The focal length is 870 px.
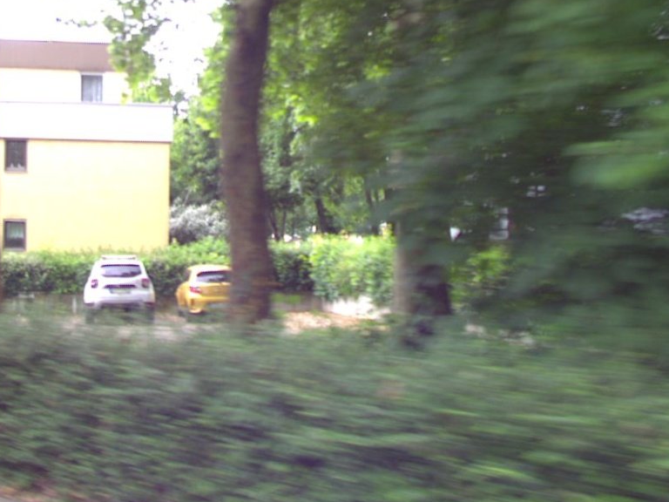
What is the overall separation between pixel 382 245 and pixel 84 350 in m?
17.5

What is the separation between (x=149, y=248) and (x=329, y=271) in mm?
7162

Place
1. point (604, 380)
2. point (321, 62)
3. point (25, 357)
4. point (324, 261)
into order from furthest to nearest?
point (324, 261) > point (321, 62) > point (25, 357) > point (604, 380)

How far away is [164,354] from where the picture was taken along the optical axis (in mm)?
4552

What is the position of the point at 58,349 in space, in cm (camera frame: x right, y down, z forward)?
(-162, 57, 492)

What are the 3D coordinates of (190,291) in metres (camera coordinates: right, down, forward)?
(-3.80, 1.03, 22.53)

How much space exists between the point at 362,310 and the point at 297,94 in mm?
6145

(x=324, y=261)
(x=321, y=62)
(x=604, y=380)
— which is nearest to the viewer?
(x=604, y=380)

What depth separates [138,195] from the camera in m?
29.5

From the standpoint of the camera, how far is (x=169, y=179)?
30.0m

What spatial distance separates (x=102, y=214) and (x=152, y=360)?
83.8 ft

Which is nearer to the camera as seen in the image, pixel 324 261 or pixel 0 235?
pixel 0 235

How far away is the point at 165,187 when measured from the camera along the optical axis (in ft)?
97.8

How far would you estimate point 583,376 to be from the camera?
3496mm

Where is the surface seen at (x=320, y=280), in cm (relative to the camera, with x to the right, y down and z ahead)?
(-54, 85, 2681)

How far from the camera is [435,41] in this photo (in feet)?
19.3

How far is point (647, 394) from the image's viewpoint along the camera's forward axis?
146 inches

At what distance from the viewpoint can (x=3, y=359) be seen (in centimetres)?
501

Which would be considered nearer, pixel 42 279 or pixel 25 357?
pixel 25 357

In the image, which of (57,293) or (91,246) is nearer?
(57,293)

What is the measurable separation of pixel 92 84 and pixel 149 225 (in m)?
5.82

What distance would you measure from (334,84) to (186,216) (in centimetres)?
3674

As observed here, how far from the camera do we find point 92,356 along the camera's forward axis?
469 cm
